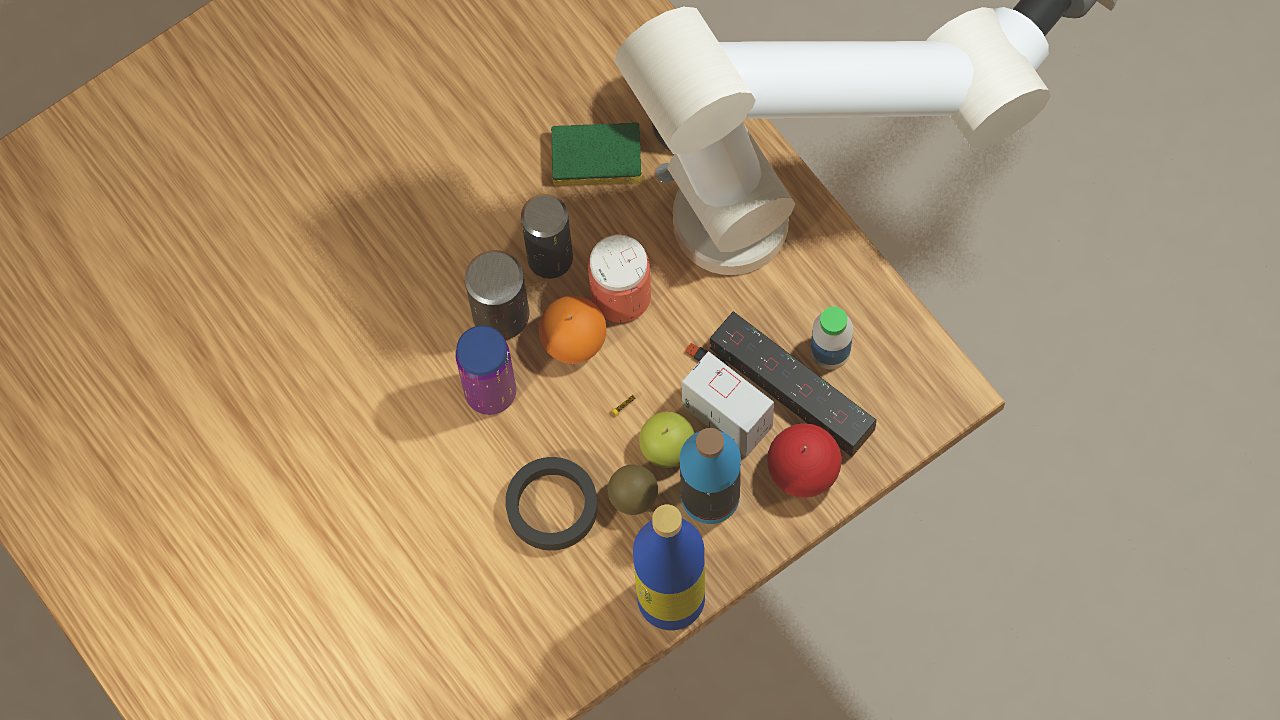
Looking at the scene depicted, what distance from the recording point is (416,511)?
3.361 metres

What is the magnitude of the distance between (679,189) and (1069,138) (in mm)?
1204

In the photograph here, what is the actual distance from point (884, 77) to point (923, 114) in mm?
80

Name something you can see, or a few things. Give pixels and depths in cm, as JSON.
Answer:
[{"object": "sponge", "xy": [596, 154], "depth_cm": 347.9}, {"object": "jar", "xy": [485, 370], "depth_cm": 326.5}]

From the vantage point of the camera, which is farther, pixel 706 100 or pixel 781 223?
pixel 781 223

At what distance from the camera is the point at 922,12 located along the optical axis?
456.5 centimetres

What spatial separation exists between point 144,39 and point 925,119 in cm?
120.6

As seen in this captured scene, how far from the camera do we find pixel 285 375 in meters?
3.421

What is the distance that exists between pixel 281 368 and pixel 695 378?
48.7cm

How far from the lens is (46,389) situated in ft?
11.228

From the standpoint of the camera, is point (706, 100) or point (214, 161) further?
point (214, 161)

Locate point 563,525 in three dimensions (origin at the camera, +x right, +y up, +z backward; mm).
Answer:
(-86, -187, -3351)

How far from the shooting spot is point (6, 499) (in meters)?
3.378

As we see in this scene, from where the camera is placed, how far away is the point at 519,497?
3.356 m

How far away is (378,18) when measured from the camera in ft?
11.729

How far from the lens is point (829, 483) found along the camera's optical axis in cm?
331.1

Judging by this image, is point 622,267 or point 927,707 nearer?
point 622,267

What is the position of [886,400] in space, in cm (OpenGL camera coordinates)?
(28.1, -4.6, -339.3)
